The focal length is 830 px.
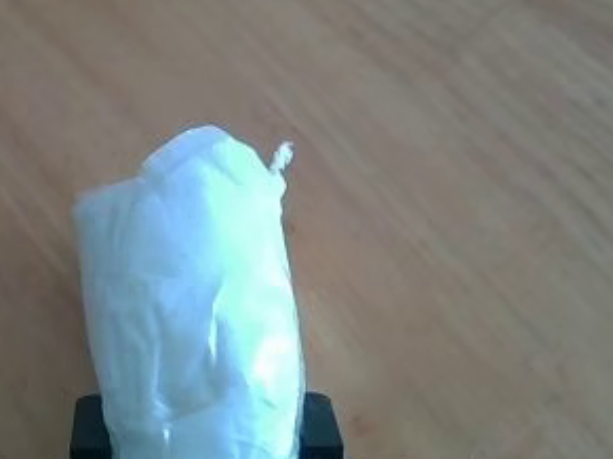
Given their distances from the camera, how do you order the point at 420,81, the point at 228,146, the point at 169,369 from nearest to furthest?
the point at 169,369 → the point at 228,146 → the point at 420,81

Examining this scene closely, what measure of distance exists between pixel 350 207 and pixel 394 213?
1.1 cm

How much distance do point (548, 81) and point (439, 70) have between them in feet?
0.094

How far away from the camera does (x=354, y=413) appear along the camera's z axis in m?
0.201

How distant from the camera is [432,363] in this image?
8.12 inches

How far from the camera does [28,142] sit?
224mm

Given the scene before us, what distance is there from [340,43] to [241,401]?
127 mm

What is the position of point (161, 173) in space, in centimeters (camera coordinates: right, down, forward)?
(-3.0, -1.1, 16.6)

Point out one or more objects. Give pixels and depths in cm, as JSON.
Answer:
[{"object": "sandbag", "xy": [192, 314], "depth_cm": 15.1}]

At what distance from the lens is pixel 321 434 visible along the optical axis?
0.155m

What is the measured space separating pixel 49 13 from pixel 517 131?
13.8 centimetres

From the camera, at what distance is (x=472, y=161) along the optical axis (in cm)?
22.7

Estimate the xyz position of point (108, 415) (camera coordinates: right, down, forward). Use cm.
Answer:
(-3.6, 3.4, 15.0)

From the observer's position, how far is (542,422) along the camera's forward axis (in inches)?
7.97

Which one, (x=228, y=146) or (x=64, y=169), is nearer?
(x=228, y=146)

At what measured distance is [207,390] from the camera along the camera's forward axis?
0.481 feet

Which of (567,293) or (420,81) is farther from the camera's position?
(420,81)

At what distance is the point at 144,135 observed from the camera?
226 mm
